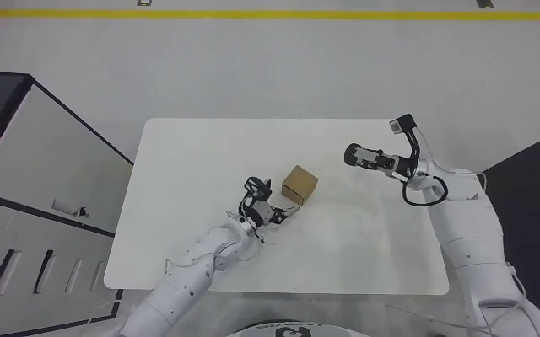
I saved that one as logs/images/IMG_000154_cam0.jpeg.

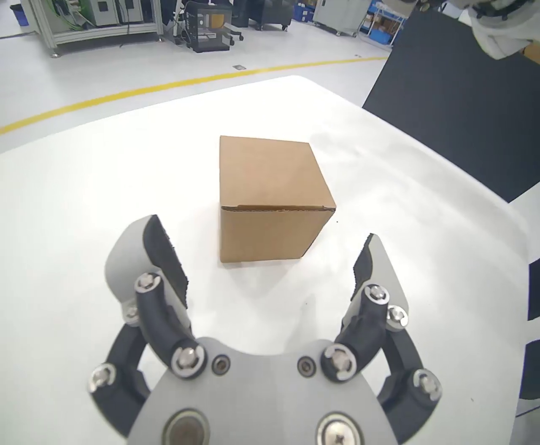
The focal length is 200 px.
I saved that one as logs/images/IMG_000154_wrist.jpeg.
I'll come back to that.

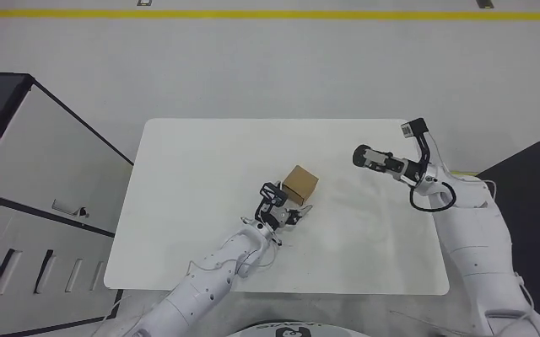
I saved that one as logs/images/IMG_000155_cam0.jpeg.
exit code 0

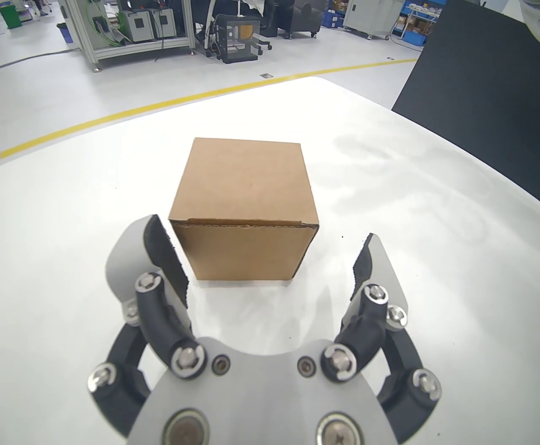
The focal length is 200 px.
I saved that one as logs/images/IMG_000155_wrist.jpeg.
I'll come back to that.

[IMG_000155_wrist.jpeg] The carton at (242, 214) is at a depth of 4.4 in.
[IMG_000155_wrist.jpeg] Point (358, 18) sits 164.7 in from the camera.
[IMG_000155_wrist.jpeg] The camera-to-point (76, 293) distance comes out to 6.2 in.
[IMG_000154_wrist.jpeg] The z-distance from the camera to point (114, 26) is 75.4 in.
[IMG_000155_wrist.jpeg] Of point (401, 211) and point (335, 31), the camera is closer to point (401, 211).
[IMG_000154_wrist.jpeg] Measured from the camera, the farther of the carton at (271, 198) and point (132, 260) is the carton at (271, 198).
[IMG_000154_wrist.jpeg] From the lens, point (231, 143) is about 6.5 in away.
